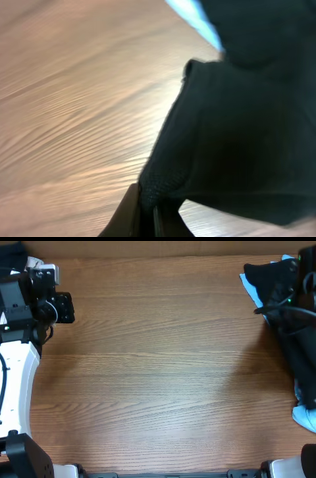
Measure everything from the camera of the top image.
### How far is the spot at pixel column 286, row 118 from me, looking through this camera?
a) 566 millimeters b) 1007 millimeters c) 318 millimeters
c) 318 millimeters

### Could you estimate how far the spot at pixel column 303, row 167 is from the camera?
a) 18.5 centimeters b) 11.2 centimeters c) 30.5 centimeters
c) 30.5 centimeters

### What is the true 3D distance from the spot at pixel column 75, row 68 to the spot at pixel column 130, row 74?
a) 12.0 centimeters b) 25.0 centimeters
a) 12.0 centimeters

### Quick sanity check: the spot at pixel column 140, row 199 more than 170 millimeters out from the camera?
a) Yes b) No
b) No

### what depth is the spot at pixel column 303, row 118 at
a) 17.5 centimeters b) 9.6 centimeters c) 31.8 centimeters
c) 31.8 centimeters

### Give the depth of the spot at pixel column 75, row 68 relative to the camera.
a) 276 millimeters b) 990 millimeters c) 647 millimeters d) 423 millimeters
d) 423 millimeters

